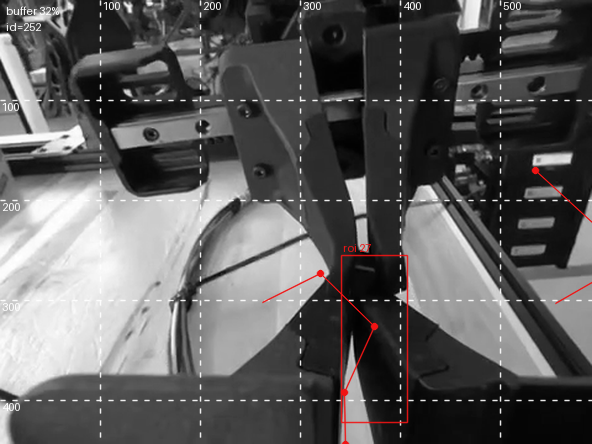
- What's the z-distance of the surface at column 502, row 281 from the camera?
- 25.3cm
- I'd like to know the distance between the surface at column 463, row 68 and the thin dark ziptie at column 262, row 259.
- 19.8cm
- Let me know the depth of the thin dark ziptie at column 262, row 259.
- 29.9cm
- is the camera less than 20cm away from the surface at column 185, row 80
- Yep
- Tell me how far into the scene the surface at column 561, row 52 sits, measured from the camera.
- 13.8cm
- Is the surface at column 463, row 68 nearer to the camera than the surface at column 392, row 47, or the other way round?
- The surface at column 392, row 47
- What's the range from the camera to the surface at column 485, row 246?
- 29.4cm
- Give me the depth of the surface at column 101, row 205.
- 40.4cm
